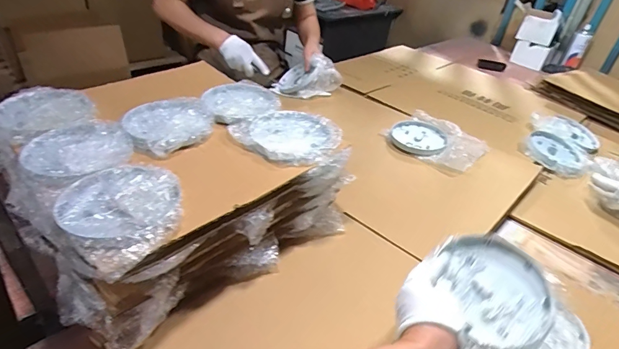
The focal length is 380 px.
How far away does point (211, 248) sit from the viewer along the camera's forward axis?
1.589 ft

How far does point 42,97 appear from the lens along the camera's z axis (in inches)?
23.75

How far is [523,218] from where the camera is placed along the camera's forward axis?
29.65 inches

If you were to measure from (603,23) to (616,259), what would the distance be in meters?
1.125

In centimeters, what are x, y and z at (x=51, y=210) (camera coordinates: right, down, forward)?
(-29.8, 4.2, 43.6)

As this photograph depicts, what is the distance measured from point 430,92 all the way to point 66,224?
1030 millimetres

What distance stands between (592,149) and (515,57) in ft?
2.082

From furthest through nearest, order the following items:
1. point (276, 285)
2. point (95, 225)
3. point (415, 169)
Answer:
point (415, 169) → point (276, 285) → point (95, 225)

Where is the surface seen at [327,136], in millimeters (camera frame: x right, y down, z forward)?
(30, -62, 624)

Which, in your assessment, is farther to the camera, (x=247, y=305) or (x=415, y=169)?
(x=415, y=169)

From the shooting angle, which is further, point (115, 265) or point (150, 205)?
point (150, 205)

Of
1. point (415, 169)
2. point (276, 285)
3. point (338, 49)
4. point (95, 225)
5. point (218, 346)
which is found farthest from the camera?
point (338, 49)

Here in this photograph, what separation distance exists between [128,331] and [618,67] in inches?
69.34

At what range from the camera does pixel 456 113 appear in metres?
1.074

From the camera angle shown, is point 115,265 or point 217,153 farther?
point 217,153

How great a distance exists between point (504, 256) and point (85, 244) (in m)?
0.489

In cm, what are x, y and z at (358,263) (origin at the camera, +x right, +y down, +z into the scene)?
(8.3, 15.1, 64.0)

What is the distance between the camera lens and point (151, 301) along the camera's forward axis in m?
0.459

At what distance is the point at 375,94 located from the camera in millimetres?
1109

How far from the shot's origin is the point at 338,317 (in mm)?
592

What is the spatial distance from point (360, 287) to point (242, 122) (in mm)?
338

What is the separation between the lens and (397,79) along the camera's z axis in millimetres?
1206

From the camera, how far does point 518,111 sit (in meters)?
1.111
